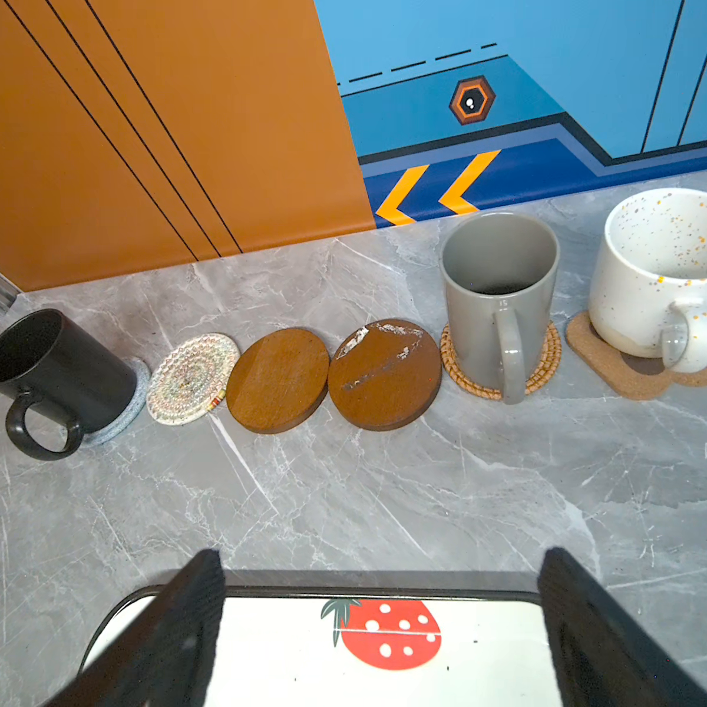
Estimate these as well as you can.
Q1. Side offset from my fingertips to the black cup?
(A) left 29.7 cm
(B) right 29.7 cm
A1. (A) left 29.7 cm

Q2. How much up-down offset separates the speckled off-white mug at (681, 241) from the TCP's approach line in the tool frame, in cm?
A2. Up 1.3 cm

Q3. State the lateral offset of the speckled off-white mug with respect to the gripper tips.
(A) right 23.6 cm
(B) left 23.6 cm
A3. (A) right 23.6 cm

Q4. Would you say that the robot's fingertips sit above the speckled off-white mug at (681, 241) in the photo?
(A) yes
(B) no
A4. (B) no

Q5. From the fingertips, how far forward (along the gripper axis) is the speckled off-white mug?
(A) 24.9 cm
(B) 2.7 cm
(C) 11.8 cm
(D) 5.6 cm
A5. (A) 24.9 cm

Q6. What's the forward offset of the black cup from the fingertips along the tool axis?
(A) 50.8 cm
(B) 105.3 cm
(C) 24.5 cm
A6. (C) 24.5 cm

